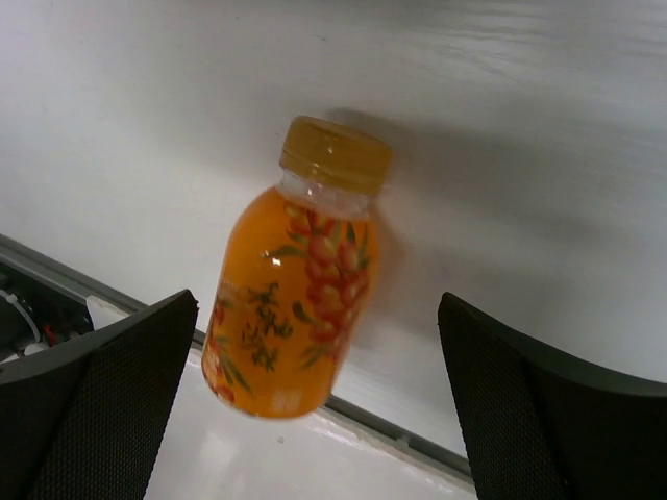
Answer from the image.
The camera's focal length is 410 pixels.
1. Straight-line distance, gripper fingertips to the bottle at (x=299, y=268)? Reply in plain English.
Straight-line range from the fingertips to the bottle at (x=299, y=268): 1.5 centimeters.
